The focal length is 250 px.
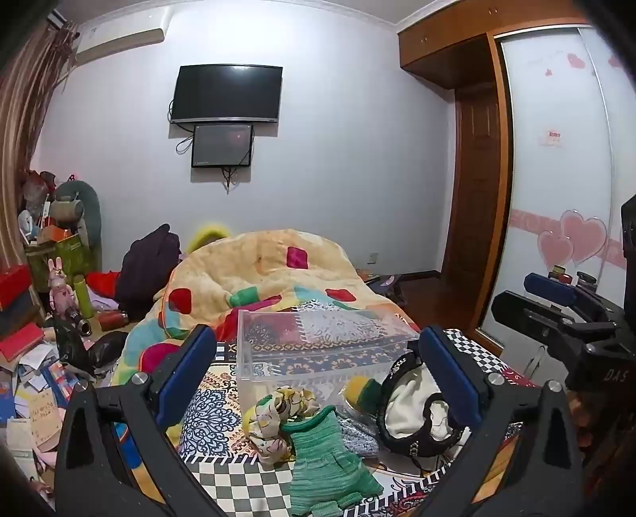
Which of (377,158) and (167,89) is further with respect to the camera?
(377,158)

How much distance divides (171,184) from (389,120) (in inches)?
69.16

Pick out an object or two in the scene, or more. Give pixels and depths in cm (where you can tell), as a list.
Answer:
- patterned bedspread (215, 414): 22.8 cm
- clear plastic box (322, 342)
- yellow patched quilt (262, 275): 83.9 cm
- floral scrunchie (278, 414): 18.2 cm
- green knitted garment (326, 457): 15.9 cm

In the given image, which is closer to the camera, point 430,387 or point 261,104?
point 430,387

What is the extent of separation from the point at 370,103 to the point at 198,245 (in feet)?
5.61

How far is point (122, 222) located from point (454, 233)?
286.1cm

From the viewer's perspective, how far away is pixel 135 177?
126.1 centimetres

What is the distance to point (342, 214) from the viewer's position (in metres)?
1.88

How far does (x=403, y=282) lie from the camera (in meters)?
2.29

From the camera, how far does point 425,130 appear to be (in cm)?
189.9

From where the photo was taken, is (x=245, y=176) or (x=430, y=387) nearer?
(x=430, y=387)

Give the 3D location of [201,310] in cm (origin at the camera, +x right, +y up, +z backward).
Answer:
(-36.4, -16.5, -68.7)

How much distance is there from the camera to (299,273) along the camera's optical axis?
854 mm

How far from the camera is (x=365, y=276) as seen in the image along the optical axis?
1.74 m

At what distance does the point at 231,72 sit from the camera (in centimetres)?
121.4

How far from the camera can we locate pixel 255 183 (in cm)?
158.5

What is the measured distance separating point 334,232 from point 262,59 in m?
1.47

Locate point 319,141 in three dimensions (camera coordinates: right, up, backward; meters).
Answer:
(0.005, 0.836, -1.640)
